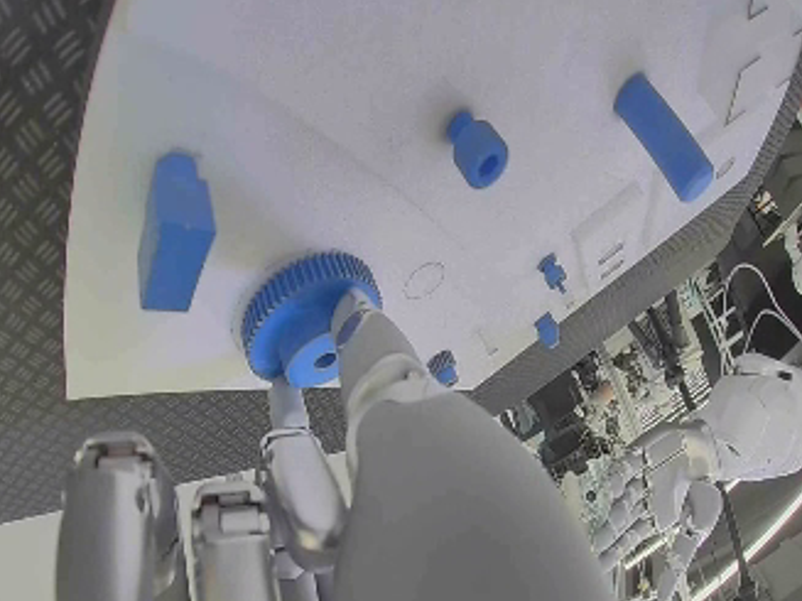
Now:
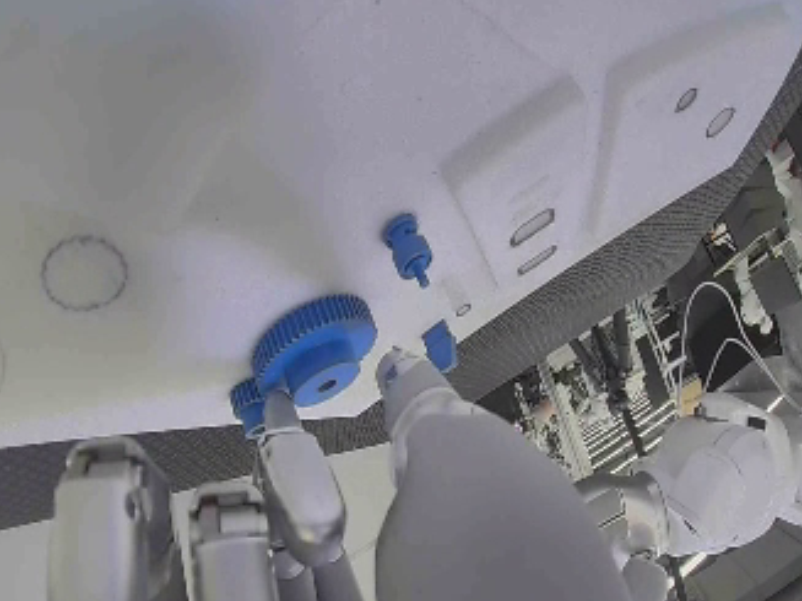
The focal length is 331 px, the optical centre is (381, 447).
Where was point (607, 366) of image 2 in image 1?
[662, 344]
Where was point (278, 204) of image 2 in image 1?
[507, 255]
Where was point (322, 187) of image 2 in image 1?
[526, 247]
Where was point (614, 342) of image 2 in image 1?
[668, 322]
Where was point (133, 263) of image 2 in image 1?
[443, 278]
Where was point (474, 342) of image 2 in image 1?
[561, 328]
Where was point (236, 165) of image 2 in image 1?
[503, 239]
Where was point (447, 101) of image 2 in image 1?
[582, 206]
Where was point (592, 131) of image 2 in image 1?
[645, 199]
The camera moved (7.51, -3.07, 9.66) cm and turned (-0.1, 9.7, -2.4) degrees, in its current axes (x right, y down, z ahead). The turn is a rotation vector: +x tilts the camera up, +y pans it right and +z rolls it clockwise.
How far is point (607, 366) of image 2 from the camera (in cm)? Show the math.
In image 1: (662, 344)
Lens distortion: too large to triangulate
Estimated depth ~ 64.9 cm
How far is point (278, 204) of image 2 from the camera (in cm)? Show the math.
In image 1: (507, 255)
Lens distortion: too large to triangulate
Estimated depth ~ 8.2 cm
